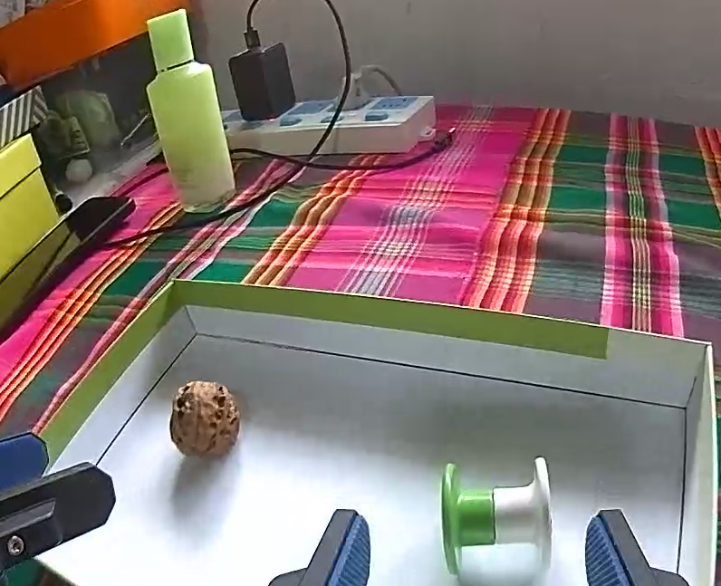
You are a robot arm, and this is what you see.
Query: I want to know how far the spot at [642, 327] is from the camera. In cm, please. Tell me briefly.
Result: Estimated at 22.8 cm.
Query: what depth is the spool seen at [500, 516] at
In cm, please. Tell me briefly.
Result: It's about 14.7 cm away.
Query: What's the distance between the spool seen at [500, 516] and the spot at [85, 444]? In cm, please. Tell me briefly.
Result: Approximately 17.8 cm.
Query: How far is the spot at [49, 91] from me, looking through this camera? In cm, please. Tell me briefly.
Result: It's about 52.4 cm away.
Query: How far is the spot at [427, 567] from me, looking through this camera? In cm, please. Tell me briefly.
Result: Close to 16.0 cm.
